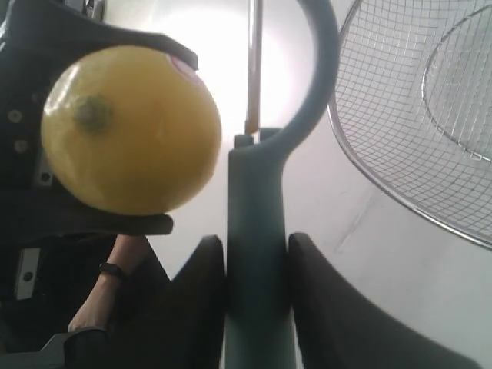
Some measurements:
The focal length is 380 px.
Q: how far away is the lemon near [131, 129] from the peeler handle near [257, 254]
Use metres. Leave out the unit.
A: 0.049
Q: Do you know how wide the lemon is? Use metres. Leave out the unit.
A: 0.053
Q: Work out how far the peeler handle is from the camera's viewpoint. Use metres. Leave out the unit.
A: 0.104
